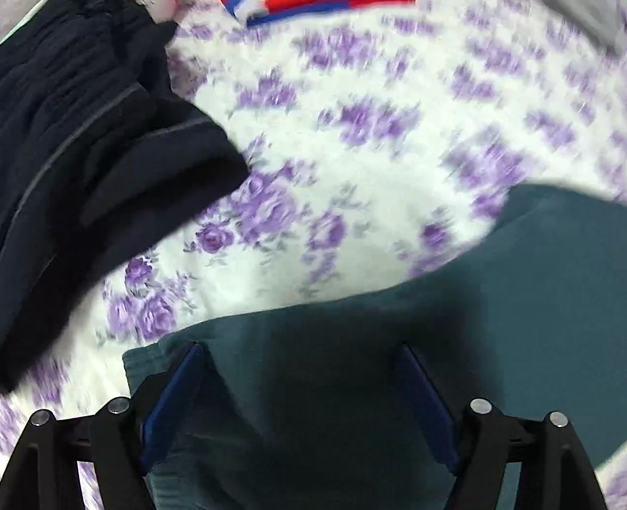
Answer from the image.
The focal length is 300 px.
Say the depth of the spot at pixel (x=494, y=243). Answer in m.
0.135
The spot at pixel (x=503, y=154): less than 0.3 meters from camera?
Yep
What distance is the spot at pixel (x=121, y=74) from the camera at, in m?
0.111
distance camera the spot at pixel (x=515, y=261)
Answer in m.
0.129
